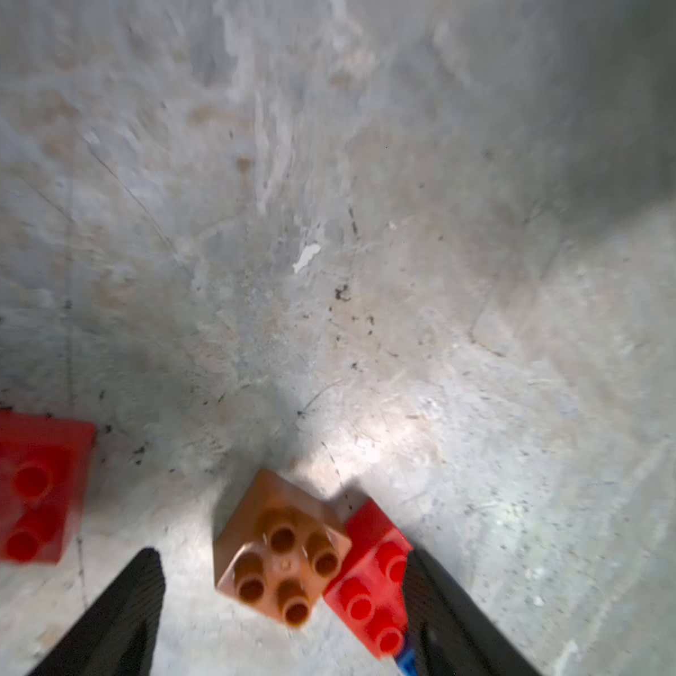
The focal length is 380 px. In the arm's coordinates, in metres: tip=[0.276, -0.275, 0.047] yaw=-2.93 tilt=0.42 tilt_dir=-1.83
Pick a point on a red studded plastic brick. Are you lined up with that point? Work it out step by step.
Red studded plastic brick: at (363, 595)
Where the gripper would land: (271, 521)
Gap right in the picture ≈ 0.030 m
Gap up in the picture ≈ -0.027 m
Picture right, in the arm's axes = (cos(yaw), sin(yaw)) = (cos(-2.93), sin(-2.93)) = (-0.978, -0.210)
Picture up, in the arm's axes = (-sin(yaw), cos(yaw)) = (0.210, -0.978)
Move = gap right × picture right + gap up × picture up = 0.030 × (-0.978, -0.210) + (-0.027) × (0.210, -0.978) = (-0.035, 0.020) m
Goal = tip + move = (0.276, -0.275) + (-0.035, 0.020) = (0.241, -0.255) m
Distance to move = √((-0.035)² + 0.020²) = 0.040 m
Lined up (within 0.02 m)? 0.040 ≥ 0.02, so no
